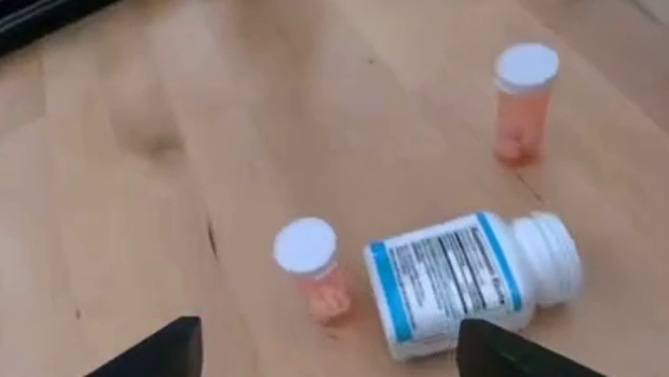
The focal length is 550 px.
To set a block down between the white cap at <306, 243> and the pinkish-orange bottle at <526, 66> in the image, which side of the pinkish-orange bottle at <526, 66> should it go on, right or left? Answer in JSON.

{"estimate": "left"}

Turn the picture a full 360 degrees. Is the small white-capped medicine bottle at <481, 268> now to the left or right of the white cap at <306, 243>? Answer in JSON.

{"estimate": "right"}

A curtain is lowered over the photo from its top edge. Which of the white cap at <306, 243> or the pinkish-orange bottle at <526, 66> gets covered first? Answer in JSON.

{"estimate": "the pinkish-orange bottle"}

